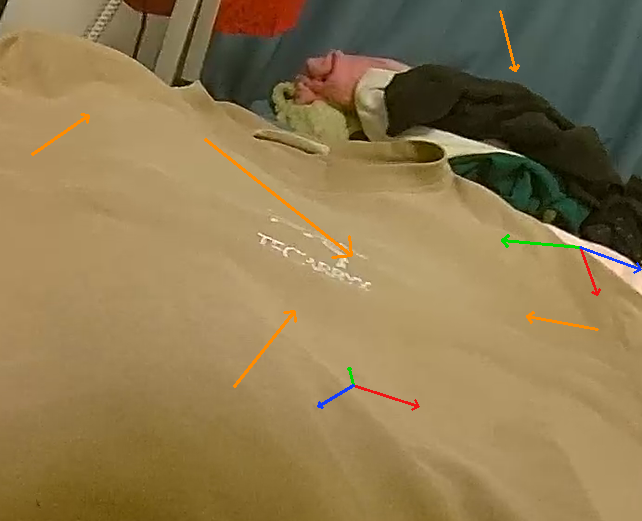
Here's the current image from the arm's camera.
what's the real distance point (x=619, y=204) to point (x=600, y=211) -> Around 0.05m.
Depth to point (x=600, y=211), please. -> Around 1.21m.
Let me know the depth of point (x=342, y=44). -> Around 1.47m.
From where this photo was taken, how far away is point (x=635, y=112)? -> Around 1.56m.
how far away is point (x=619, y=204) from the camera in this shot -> Around 1.22m.
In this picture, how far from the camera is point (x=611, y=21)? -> Around 1.48m.
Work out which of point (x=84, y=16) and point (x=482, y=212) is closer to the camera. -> Point (x=482, y=212).
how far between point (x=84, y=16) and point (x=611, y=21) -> Around 1.20m.
